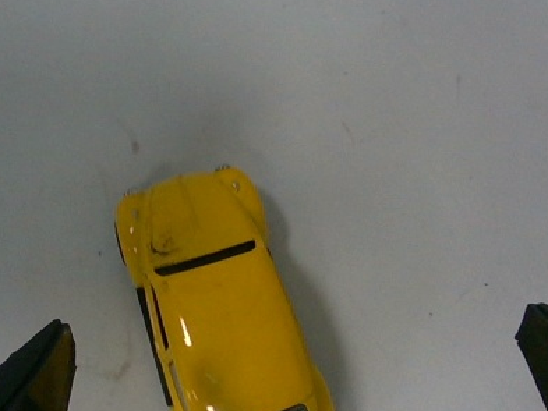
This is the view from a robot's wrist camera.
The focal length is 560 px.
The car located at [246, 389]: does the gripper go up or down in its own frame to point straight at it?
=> down
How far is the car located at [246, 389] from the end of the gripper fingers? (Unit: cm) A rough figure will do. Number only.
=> 6
